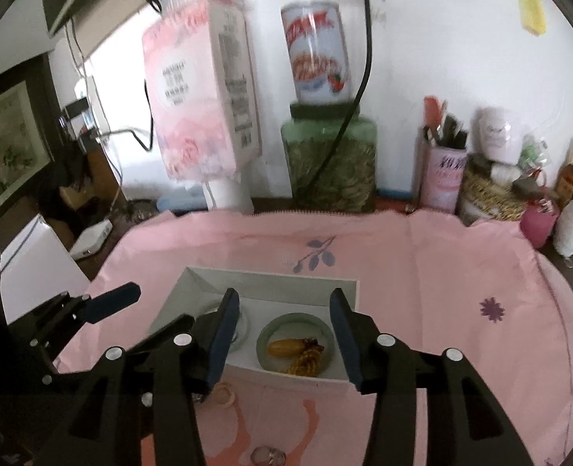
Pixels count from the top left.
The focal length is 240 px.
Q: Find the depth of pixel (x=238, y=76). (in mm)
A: I'd estimate 258 mm.
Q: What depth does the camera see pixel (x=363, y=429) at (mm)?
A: Close to 132 mm.
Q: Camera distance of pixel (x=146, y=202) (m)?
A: Roughly 0.526 m from the viewpoint.
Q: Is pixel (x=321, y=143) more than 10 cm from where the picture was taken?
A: yes
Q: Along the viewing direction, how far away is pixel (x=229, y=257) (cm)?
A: It's 30.9 cm away.
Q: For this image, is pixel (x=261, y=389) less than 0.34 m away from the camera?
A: yes
